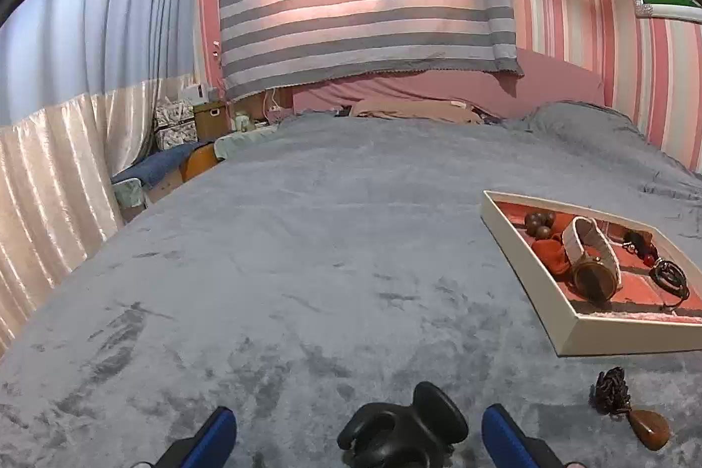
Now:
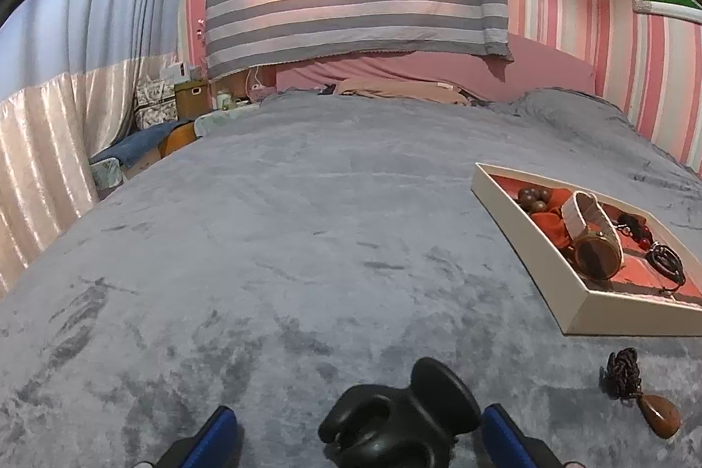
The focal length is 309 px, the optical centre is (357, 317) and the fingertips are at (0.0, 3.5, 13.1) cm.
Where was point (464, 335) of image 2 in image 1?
[464, 360]
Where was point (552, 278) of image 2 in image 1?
[548, 305]
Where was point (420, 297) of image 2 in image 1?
[427, 326]
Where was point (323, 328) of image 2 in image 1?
[342, 354]
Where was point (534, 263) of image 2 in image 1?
[533, 290]
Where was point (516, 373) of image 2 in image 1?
[509, 393]
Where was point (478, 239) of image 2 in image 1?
[483, 268]
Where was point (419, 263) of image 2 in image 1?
[428, 293]
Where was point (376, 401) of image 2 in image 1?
[384, 416]
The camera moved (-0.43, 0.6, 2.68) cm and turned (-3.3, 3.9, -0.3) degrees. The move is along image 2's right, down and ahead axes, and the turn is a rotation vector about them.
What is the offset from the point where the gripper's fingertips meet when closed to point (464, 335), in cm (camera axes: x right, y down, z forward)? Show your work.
In image 1: (464, 360)
Lens distortion: too large to triangulate
Depth by eye: about 16.2 cm
Right of the camera: about 5.8 cm
Down from the camera: about 1.0 cm
Offset = (right, down, depth) - fingertips = (5.8, 1.0, 16.2) - (0.0, 3.5, 13.1) = (5.8, -2.5, 3.1) cm
Would closing now pinch that exact spot? no
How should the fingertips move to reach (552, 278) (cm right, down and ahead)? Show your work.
In image 1: (548, 305)
Lens distortion: large, but it mostly cancels out here
Corrected for the turn = (548, 305) rotated by (3.3, -3.9, 0.3) degrees = (521, 289)
Disparity in x = 521 - 552 = -31 px
Pixels from centre = 521 - 357 = 164 px
Depth = (focal length * move right - pixels from centre * move ahead) / disparity = (309 * (-0.43) - 164 * 2.68) / (-31) = (-132.87 - 439.52) / (-31) = -572.39 / (-31) = 18.5 cm
Right of the camera: about 13.7 cm
Down from the camera: about -2.7 cm
Offset = (right, down, depth) - fingertips = (13.7, -2.7, 18.5) - (0.0, 3.5, 13.1) = (13.7, -6.2, 5.4) cm
Would closing now pinch that exact spot? no
